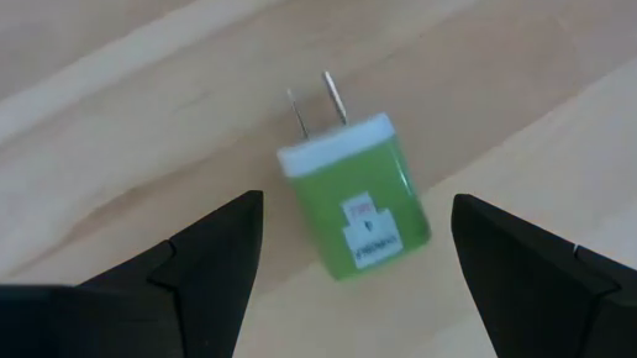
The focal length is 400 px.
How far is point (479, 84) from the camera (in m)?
0.143
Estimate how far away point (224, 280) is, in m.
0.076
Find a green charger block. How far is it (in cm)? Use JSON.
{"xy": [345, 168], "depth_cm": 10.9}
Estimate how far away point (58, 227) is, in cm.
12.1
